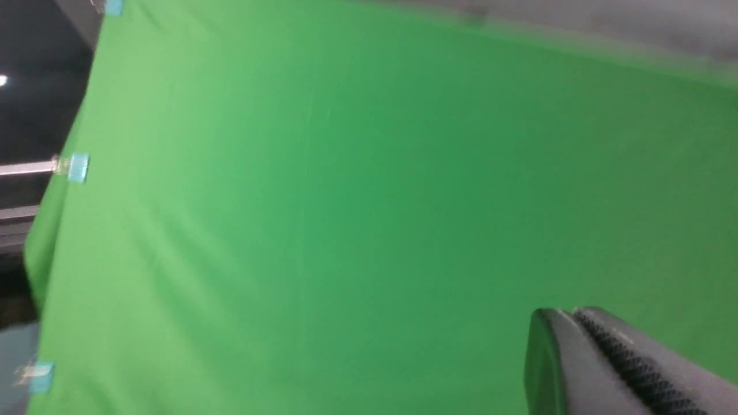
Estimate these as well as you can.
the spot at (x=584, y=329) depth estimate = 10.3 centimetres
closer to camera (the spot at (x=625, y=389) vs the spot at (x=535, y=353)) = the spot at (x=625, y=389)
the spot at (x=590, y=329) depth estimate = 10.3 centimetres
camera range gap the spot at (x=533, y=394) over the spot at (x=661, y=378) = 2.2 centimetres
